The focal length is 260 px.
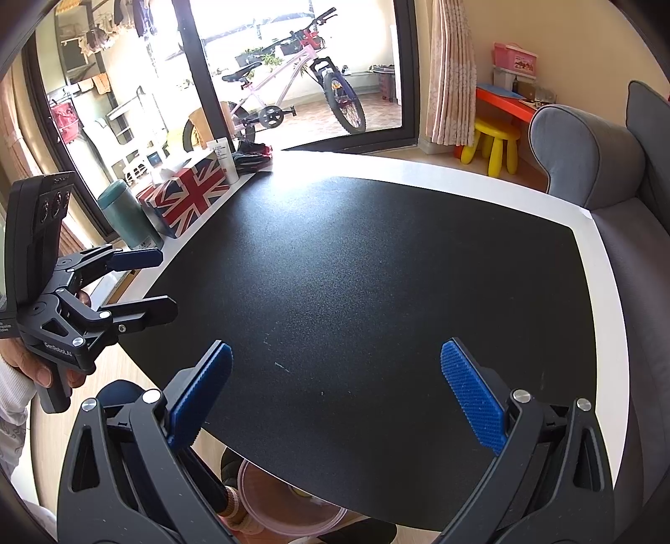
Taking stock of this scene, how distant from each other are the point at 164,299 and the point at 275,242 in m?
0.240

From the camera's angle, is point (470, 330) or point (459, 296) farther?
point (459, 296)

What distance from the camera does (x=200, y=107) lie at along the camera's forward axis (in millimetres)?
1156

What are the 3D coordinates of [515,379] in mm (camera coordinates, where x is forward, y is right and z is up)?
(194, 181, -108)

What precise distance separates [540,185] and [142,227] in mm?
1715

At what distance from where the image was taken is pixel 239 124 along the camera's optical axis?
1.341 metres

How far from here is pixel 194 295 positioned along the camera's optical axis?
324 millimetres

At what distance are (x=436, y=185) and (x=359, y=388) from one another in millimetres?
352

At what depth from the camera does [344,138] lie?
1.339 metres

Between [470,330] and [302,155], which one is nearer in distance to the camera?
[470,330]

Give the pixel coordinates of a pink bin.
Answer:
(289, 509)

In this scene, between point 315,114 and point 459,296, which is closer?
point 459,296

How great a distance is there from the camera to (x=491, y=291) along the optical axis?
263mm

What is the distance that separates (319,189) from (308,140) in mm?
1128

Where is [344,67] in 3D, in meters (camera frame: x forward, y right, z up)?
(2.017, 0.099, 2.076)

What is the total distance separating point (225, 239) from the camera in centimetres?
39.0

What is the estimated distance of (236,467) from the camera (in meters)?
0.463

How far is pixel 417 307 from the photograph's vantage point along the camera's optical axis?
26.7 centimetres
